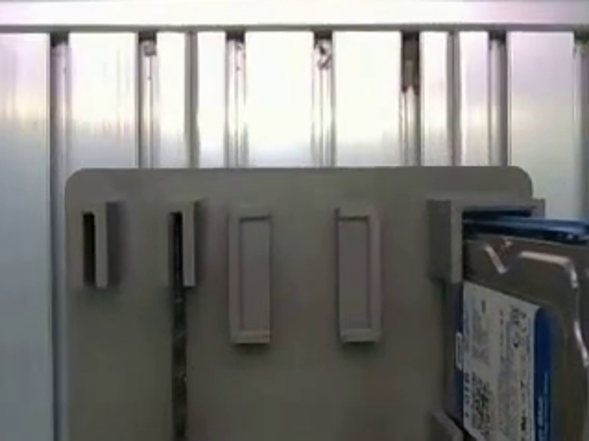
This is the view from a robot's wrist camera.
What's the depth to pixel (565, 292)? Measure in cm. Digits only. 20.0
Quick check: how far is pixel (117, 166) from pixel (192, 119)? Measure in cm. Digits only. 4.0
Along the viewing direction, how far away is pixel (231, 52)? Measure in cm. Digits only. 33.3
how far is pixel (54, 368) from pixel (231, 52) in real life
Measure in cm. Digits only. 16.4
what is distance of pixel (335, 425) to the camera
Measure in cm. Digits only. 32.6
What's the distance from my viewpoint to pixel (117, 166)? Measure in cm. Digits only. 32.8
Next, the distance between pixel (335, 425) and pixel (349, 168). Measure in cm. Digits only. 11.3
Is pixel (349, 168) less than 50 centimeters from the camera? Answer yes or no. Yes.
